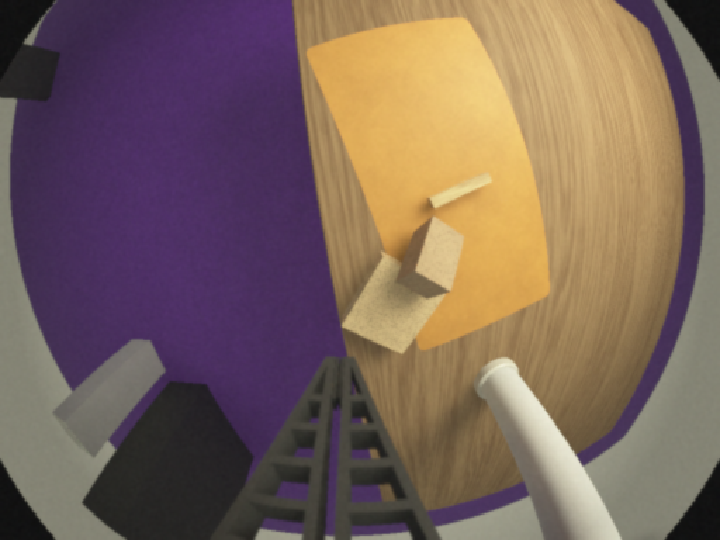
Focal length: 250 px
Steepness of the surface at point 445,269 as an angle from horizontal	37 degrees
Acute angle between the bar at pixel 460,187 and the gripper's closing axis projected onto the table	26 degrees
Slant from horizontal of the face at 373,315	0 degrees
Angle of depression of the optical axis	73 degrees
